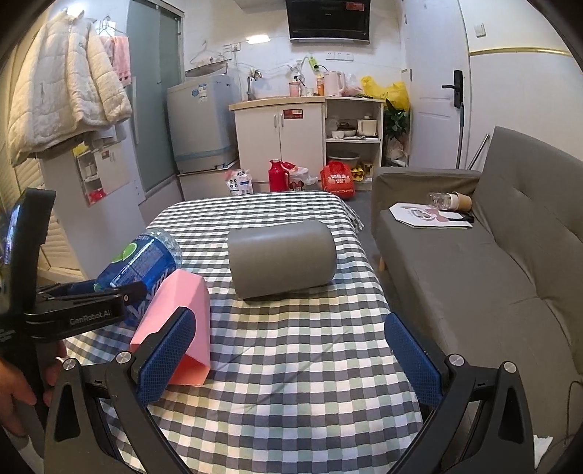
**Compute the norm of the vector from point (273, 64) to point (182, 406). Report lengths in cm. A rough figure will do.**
228 cm

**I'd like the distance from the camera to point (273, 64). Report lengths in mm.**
1627 mm

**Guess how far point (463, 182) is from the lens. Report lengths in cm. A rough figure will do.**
78 cm

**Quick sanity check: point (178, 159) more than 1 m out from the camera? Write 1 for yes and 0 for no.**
1

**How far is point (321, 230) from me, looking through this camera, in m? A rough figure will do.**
0.22 m

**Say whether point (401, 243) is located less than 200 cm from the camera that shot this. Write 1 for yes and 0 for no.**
1

